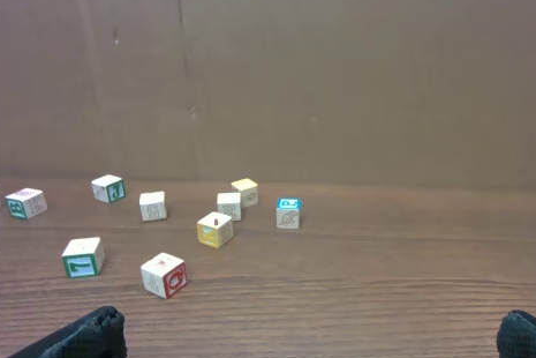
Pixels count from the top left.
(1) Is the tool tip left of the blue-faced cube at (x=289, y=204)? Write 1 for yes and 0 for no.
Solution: 0
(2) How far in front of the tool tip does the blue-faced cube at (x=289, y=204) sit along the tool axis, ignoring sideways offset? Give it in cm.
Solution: Around 37.2 centimetres.
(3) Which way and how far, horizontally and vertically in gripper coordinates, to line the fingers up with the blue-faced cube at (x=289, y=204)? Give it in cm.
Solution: Left by 4.3 centimetres, then down by 15.1 centimetres.
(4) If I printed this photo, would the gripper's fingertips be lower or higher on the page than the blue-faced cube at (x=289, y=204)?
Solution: Lower.
